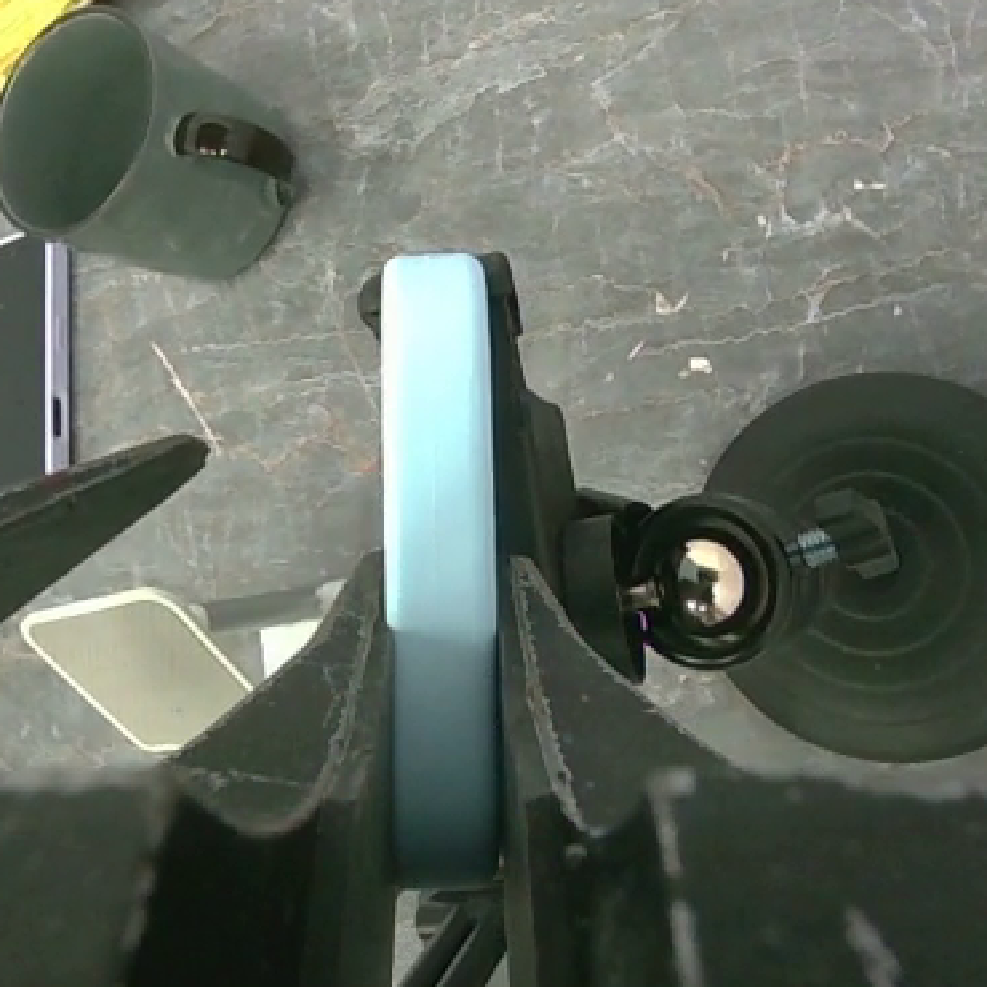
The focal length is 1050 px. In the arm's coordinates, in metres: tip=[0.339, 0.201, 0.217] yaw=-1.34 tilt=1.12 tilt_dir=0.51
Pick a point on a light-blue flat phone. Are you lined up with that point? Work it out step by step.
Light-blue flat phone: at (433, 404)
Spot straight below the gripper: (788, 599)
Gap right in the picture ≈ 0.016 m, after correcting for the viewing angle (in raw pixels, the point is left of the landing spot)
Gap up in the picture ≈ 0.018 m
Picture right, in the arm's axes = (cos(yaw), sin(yaw)) = (cos(-1.34), sin(-1.34)) = (0.229, -0.973)
Picture up, in the arm's axes = (-sin(yaw), cos(yaw)) = (0.973, 0.229)
Move = gap right × picture right + gap up × picture up = 0.016 × (0.229, -0.973) + 0.018 × (0.973, 0.229) = (0.021, -0.011) m
New position = tip + move = (0.339, 0.201) + (0.021, -0.011) = (0.360, 0.190) m
Length of the move = √(0.021² + (-0.011)²) = 0.024 m
Lined up (within 0.02 m)? 0.024 ≥ 0.02, so no
